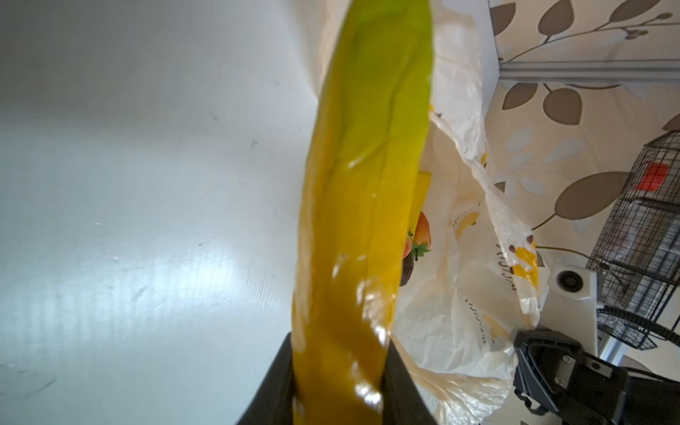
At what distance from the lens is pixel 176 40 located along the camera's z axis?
4.59 inches

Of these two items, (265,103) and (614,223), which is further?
(614,223)

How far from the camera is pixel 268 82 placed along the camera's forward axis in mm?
158

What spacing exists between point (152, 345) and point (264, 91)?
0.172m

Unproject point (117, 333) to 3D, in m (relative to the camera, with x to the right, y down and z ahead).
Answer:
(-0.127, 0.066, 0.136)

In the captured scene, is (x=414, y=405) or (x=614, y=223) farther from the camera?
(x=614, y=223)

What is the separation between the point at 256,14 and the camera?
14.0 centimetres

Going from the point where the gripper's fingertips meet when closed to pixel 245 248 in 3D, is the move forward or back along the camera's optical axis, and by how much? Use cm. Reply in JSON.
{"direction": "forward", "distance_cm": 9.0}

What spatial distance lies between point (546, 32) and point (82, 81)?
0.726 m

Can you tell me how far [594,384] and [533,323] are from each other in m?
0.084

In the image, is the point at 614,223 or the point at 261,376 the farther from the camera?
the point at 614,223

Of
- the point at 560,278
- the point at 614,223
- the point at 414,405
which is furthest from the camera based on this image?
the point at 614,223

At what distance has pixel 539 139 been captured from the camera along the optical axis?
62.6 cm

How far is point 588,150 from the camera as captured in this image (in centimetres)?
56.9

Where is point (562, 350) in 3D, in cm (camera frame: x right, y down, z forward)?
(22.9, 13.3, 24.2)

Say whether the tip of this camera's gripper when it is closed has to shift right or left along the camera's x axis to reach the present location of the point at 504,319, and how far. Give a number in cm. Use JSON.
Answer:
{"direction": "right", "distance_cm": 16.9}

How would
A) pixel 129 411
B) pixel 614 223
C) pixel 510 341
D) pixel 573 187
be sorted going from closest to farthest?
pixel 129 411
pixel 510 341
pixel 614 223
pixel 573 187

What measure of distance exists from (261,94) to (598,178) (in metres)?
0.779

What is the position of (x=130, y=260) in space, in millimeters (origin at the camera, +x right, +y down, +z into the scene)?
(-114, 25, 130)

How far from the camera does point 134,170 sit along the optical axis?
120 mm

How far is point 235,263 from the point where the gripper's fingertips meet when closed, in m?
0.118

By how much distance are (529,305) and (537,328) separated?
3.31 inches

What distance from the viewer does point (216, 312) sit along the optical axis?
0.182m

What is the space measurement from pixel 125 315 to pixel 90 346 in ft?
0.061

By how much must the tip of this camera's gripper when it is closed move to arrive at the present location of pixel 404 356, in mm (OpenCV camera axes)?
(48, 51, 81)

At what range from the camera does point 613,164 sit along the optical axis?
54.5cm

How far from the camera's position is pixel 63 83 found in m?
0.095
